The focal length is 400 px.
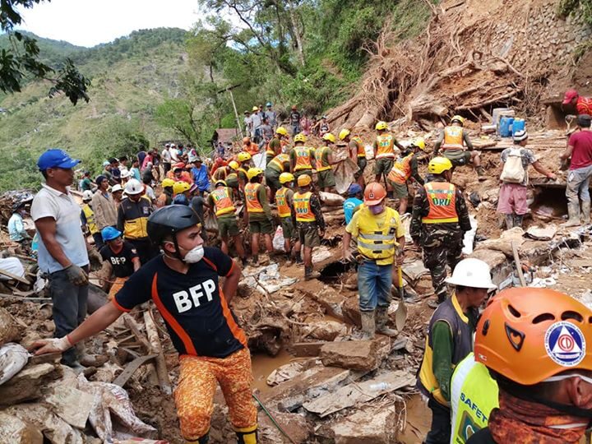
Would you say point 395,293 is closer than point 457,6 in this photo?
Yes

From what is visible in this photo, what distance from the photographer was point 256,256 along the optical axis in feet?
28.7

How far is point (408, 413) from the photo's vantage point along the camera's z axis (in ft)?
12.8

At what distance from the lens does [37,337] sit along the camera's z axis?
11.6 ft

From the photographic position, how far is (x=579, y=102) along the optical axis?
859cm

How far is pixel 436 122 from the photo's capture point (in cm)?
1229

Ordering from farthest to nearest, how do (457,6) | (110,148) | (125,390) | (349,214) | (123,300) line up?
(110,148)
(457,6)
(349,214)
(125,390)
(123,300)

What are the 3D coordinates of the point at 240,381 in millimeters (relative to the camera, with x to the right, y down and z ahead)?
(-381, 1097, 2721)

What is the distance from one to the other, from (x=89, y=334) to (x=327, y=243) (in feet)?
21.4

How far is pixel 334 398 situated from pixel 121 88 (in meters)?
83.3

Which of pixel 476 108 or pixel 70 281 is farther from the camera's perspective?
pixel 476 108

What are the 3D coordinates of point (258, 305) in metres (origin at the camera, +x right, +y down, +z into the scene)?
(-0.59, 1.32, 6.25)

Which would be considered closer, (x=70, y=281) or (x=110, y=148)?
(x=70, y=281)

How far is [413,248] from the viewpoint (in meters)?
7.52

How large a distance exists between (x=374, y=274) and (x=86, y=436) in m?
3.25

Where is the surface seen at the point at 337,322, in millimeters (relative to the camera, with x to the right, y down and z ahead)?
(608, 1476, 5812)

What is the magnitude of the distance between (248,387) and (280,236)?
20.9 ft

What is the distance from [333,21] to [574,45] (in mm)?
13683

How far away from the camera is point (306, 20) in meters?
24.7

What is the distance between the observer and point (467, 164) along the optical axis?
9445 mm

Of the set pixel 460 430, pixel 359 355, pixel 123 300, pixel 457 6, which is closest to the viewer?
pixel 460 430

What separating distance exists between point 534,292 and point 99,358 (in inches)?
148

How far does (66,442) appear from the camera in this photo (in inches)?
92.0
